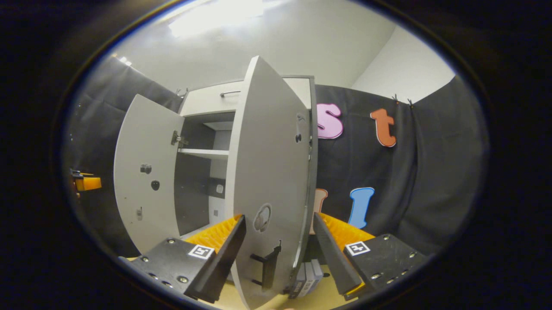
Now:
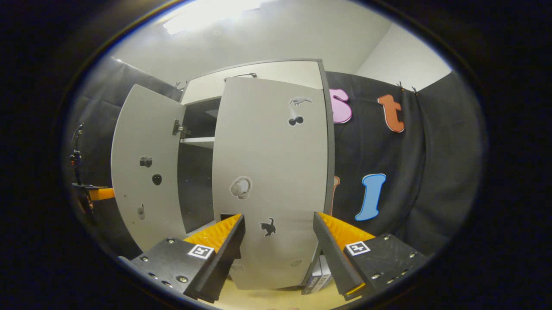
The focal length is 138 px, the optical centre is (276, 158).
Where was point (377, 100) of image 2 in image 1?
[370, 114]
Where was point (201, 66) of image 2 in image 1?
[202, 73]
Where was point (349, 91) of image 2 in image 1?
[342, 105]
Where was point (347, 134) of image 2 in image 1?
[337, 150]
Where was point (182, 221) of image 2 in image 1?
[176, 224]
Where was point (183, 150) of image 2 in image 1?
[180, 159]
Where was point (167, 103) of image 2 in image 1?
[167, 114]
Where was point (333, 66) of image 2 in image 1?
[328, 80]
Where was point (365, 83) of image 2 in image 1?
[359, 97]
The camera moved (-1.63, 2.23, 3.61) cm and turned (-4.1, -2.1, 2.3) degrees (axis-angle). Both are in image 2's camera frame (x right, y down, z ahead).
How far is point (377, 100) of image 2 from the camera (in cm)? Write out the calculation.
In image 1: (370, 114)
Lens distortion: too large to triangulate
Estimated depth ≈ 59.5 cm
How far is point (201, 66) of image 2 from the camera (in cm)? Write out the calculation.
In image 1: (202, 73)
Lens distortion: too large to triangulate
Estimated depth ≈ 136.3 cm
